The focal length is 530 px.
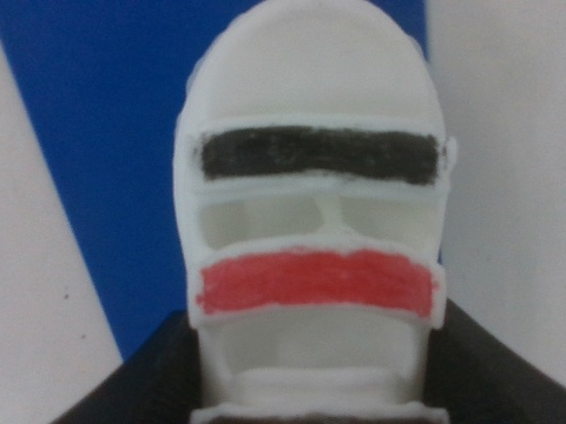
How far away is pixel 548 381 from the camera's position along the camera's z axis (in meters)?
0.082

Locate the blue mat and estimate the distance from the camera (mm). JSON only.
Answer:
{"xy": [98, 153], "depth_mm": 127}

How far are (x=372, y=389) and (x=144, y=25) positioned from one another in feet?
0.290

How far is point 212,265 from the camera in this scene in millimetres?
90

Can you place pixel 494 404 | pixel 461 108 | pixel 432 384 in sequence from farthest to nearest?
pixel 461 108 > pixel 432 384 > pixel 494 404

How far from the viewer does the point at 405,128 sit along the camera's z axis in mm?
91

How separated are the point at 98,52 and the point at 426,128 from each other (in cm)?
7.3

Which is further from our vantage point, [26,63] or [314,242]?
[26,63]

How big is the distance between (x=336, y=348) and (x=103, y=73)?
0.079m

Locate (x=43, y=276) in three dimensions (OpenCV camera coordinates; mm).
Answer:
(-60, 16, 137)

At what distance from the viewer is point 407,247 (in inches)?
3.55

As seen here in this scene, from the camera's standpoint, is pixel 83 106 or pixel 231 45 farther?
pixel 83 106

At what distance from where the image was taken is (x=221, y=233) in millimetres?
92

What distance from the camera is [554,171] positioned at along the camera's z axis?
150mm

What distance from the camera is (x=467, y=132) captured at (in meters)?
0.140

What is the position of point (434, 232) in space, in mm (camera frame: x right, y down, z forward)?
(42, 6, 146)

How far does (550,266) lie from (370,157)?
0.104 m

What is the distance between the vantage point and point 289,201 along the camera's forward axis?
8.9 cm
